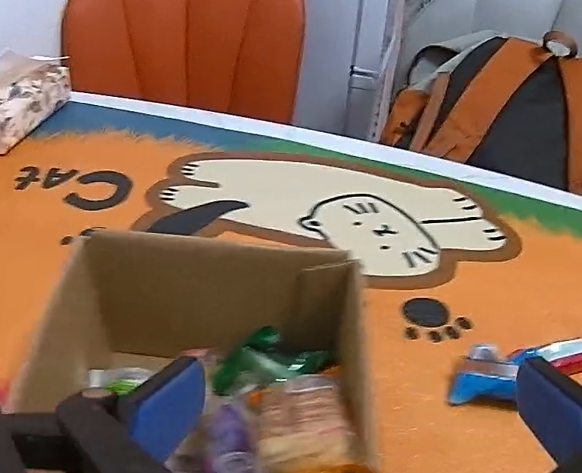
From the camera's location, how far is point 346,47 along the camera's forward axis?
3.761ft

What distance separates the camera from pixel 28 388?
0.221m

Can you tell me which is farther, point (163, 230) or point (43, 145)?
point (43, 145)

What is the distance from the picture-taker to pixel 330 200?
51.6 centimetres

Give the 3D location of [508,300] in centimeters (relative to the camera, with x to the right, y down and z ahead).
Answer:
(17.3, 5.2, 42.0)

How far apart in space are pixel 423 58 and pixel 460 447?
0.741 metres

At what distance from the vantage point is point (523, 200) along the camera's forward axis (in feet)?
1.772

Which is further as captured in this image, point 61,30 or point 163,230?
point 61,30

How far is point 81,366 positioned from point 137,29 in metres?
0.905

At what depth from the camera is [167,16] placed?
3.399 feet

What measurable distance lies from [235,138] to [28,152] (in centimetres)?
23.2

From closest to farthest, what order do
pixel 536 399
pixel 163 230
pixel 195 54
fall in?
pixel 536 399 < pixel 163 230 < pixel 195 54

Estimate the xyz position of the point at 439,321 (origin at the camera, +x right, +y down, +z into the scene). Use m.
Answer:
(0.109, 0.064, 0.401)

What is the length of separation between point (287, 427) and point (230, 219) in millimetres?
285

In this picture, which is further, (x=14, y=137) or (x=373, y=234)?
(x=14, y=137)

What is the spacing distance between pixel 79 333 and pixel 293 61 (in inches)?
33.69

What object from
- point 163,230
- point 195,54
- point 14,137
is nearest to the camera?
point 163,230

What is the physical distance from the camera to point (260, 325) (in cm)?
32.5

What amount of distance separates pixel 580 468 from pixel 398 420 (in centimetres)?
27.9

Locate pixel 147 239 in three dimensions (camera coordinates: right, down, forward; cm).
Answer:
(-7.7, 0.2, 29.5)

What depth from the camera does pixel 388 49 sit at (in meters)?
1.174

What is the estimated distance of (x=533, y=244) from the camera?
0.483 meters

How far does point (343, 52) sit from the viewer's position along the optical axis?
115.4cm
